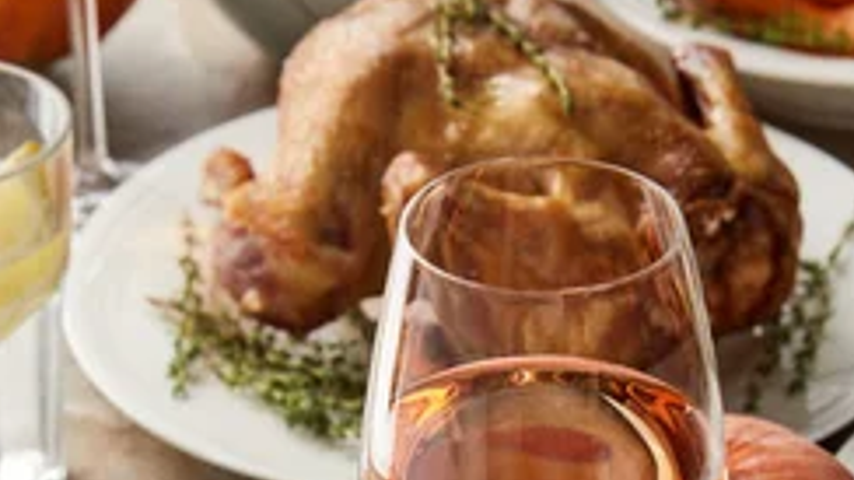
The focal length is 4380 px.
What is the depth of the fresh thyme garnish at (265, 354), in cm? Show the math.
Edges: (152, 303), (364, 398)
True size ≈ 7.5 cm
Size in the image = √((364 - 152)² + (398 - 303)²) = 232 px
Distance from the camera = focal length · true size / size in the image = 4380 · 7.5 / 232 = 141.6 cm
